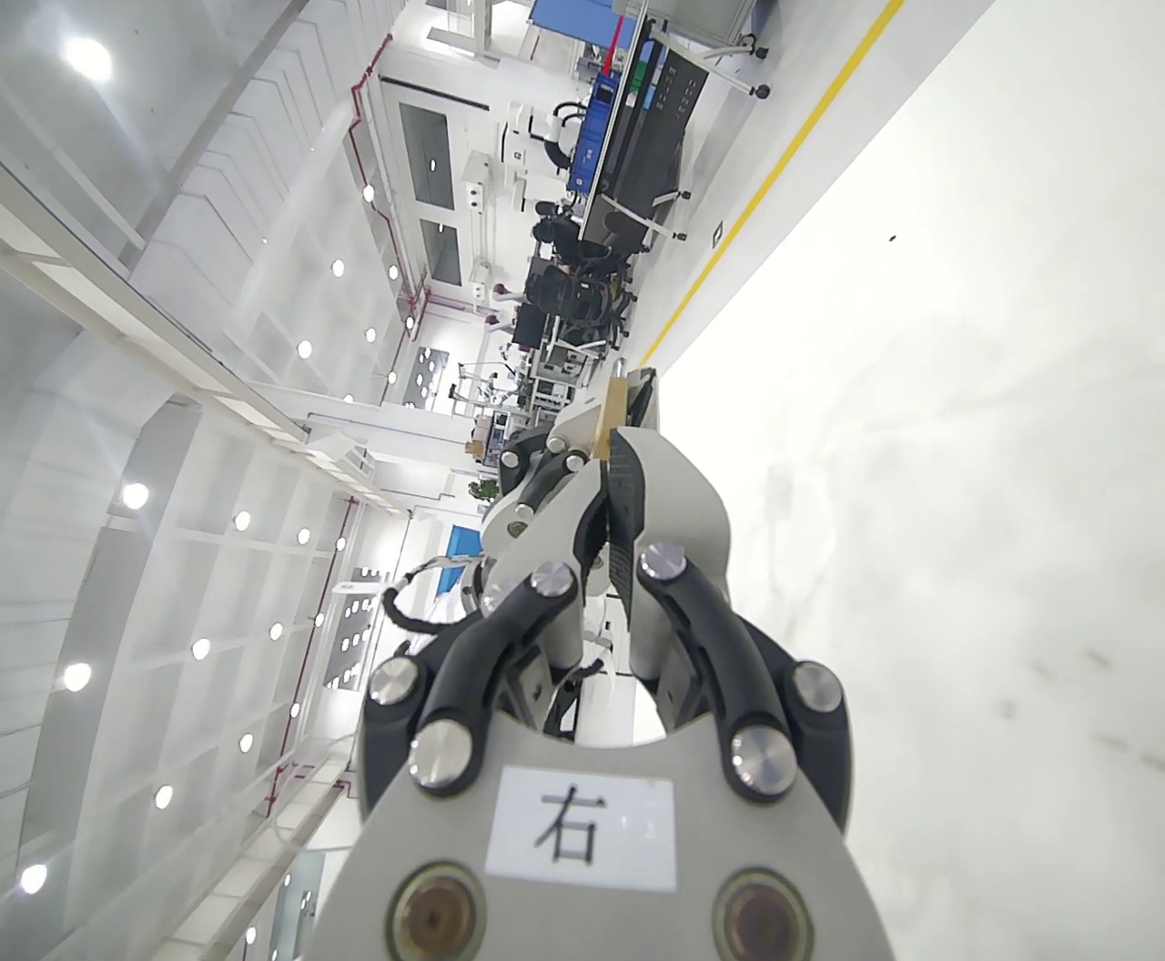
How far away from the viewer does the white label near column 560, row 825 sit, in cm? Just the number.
5.1
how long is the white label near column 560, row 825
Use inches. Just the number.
0.9
